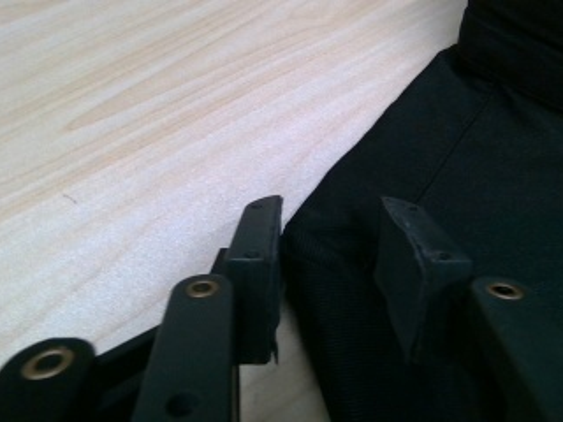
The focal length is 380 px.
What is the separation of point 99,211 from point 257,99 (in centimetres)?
6.4

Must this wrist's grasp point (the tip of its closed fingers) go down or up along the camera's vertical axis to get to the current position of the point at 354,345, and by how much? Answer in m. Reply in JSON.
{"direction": "down", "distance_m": 0.022}

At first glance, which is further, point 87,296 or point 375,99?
point 375,99

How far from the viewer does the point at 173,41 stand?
14.8cm

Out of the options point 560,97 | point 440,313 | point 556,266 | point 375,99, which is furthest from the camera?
point 375,99

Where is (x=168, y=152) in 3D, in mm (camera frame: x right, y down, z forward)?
(-37, -19, 128)

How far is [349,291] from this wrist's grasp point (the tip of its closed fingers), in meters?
0.027

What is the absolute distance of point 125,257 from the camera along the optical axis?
0.372 ft

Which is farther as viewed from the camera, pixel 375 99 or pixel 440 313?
pixel 375 99

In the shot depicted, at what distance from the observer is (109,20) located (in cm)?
15.3

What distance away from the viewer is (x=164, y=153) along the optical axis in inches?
5.02

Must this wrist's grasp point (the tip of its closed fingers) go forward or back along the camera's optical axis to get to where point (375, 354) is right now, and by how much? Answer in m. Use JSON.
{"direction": "back", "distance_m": 0.031}

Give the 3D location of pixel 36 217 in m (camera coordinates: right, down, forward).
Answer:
(-0.075, 0.002, 0.120)

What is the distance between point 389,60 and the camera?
14.2 centimetres

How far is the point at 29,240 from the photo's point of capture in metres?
0.117

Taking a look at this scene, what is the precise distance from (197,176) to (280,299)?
5.4 cm

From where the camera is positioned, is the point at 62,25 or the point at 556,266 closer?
the point at 556,266

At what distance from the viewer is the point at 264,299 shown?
73 mm

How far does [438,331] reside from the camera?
0.234 ft

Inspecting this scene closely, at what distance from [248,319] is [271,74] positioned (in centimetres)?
9.7

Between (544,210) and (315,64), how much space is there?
0.091 meters

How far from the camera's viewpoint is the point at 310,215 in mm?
98

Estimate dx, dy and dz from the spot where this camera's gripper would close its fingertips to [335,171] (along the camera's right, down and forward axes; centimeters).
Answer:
(0.1, -1.9, 0.2)

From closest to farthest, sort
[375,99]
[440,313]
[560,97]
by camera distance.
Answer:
[440,313]
[560,97]
[375,99]

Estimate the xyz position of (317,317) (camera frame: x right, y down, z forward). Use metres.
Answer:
(0.008, 0.024, 0.086)

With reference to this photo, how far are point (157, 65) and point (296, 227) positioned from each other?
0.293ft

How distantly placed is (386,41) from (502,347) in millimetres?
126
